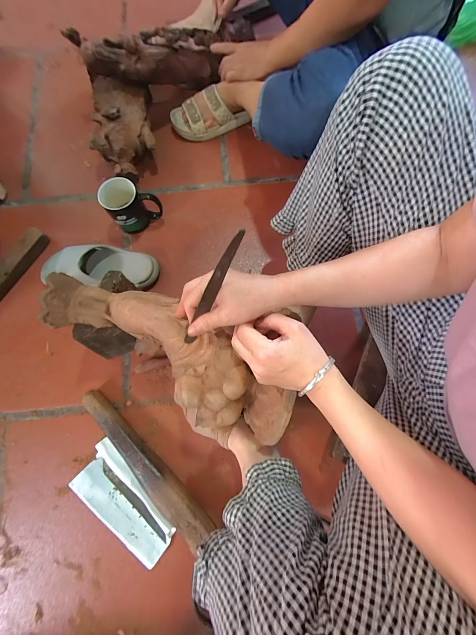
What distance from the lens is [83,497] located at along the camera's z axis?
495 mm

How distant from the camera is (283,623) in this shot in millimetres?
217

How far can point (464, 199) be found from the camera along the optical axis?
316mm

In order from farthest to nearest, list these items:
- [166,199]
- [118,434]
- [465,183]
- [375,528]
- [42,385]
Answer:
[166,199] → [42,385] → [118,434] → [465,183] → [375,528]

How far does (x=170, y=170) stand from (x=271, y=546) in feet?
2.481

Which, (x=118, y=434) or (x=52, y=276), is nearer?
(x=52, y=276)

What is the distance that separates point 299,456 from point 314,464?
0.031 m

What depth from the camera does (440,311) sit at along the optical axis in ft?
1.157

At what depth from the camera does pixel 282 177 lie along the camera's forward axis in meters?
0.687

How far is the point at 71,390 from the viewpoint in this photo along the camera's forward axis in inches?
22.55

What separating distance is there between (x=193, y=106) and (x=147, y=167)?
0.181m

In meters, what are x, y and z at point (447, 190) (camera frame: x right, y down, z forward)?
(0.244, -0.148, 0.312)

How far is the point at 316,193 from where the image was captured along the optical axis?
382 millimetres

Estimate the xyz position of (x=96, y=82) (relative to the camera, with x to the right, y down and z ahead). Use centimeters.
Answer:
(-34.0, -56.3, 64.2)

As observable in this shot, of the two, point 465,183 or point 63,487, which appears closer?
point 465,183

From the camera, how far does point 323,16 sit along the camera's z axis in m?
0.457

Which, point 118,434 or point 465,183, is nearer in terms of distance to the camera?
point 465,183

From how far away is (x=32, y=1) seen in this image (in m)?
0.800

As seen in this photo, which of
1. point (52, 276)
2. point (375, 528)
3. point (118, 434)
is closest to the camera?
point (375, 528)

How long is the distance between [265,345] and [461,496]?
0.701 ft

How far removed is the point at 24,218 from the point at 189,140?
0.454 meters

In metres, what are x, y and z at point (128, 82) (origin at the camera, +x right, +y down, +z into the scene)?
(-0.257, -0.552, 0.629)

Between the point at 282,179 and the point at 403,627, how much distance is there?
0.761 meters
